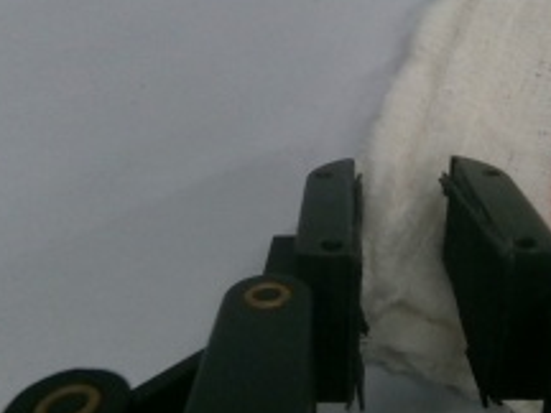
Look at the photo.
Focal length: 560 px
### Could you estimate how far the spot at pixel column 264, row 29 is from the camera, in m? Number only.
0.133

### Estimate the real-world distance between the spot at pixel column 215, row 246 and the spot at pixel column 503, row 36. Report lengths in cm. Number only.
7.5

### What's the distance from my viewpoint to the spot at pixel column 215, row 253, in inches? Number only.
4.6

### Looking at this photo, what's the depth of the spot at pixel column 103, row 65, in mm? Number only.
130

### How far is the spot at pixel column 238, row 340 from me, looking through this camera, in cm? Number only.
6.2

